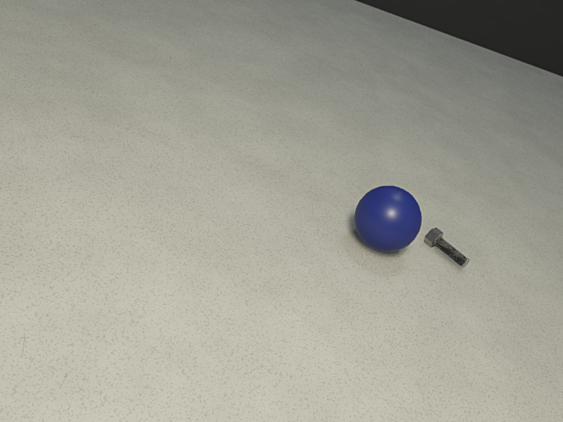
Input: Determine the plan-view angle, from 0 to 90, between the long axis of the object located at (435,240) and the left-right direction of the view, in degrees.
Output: 47 degrees
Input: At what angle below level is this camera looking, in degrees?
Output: 31 degrees
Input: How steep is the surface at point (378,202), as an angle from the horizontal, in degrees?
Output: 48 degrees
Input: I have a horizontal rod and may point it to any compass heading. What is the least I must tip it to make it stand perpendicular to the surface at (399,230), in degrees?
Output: 15 degrees
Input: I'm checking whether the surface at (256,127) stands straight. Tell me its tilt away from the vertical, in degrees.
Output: 90 degrees
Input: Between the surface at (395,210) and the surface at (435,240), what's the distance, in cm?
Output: 7 centimetres
